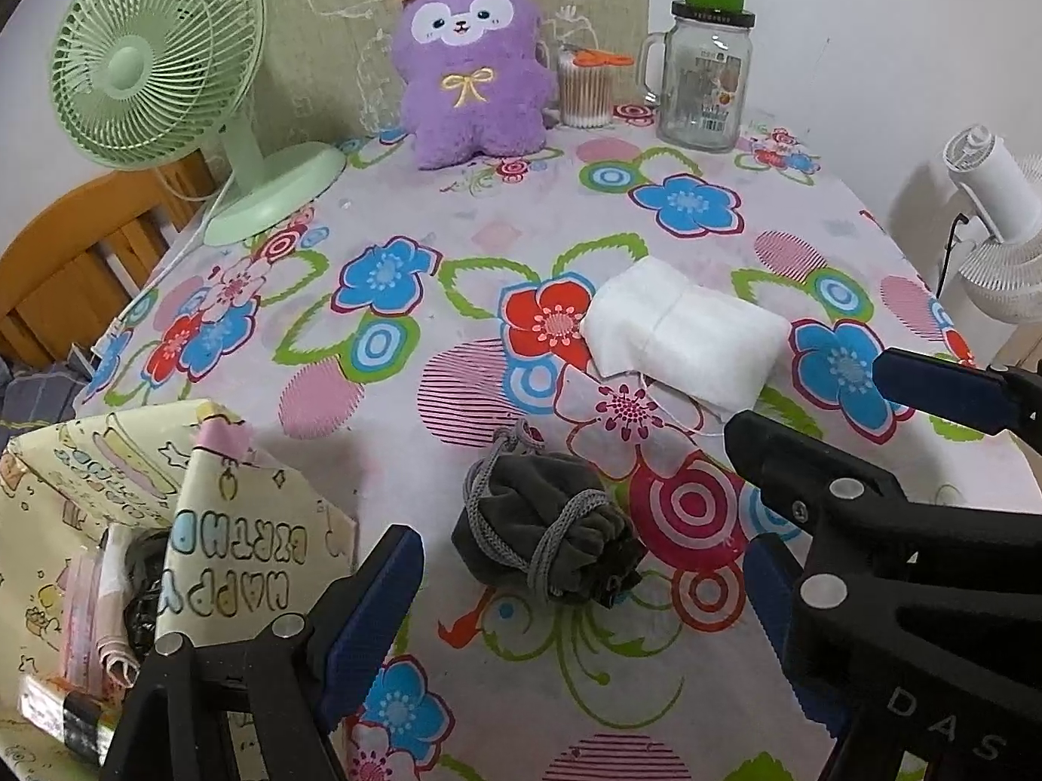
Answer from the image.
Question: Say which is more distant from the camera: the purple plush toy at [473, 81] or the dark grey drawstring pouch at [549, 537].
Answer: purple plush toy

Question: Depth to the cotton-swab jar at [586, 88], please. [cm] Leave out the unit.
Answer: 36.5

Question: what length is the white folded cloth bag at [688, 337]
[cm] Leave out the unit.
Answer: 8.8

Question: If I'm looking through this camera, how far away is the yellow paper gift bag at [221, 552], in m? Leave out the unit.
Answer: 0.090

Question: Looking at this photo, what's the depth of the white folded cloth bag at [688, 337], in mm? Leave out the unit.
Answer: 200

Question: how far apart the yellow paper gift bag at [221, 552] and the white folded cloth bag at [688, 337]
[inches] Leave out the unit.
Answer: 7.6

